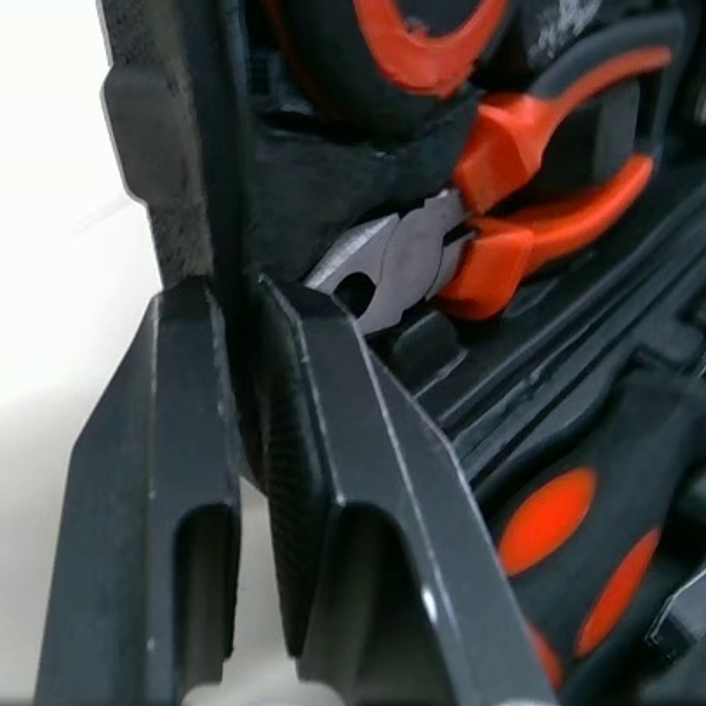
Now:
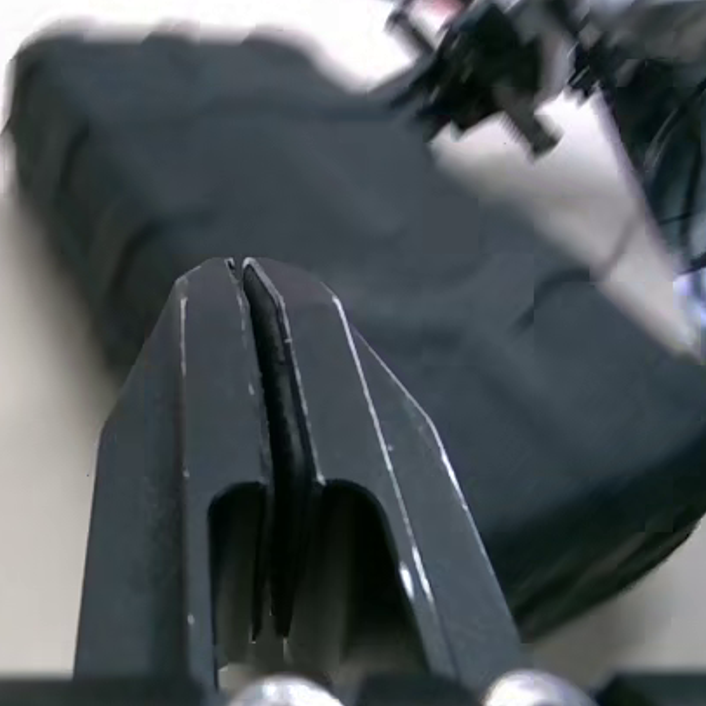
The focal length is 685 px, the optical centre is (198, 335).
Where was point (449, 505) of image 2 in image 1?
on the gripper
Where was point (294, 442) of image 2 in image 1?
on the gripper
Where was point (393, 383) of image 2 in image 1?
on the gripper
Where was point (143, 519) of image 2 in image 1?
on the gripper
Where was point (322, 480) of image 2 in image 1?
on the gripper
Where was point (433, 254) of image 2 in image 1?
out of view
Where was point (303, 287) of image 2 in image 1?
on the gripper
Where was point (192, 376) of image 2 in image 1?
on the gripper
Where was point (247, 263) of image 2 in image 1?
on the gripper
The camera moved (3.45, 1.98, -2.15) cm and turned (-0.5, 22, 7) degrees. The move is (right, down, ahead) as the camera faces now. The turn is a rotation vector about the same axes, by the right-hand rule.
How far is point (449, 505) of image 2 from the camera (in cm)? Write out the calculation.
Match in image 1: it moves with the camera, so can't triangulate
Depth ≈ 5.8 cm
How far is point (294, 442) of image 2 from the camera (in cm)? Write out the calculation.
Match in image 1: it moves with the camera, so can't triangulate
Depth ≈ 6.2 cm
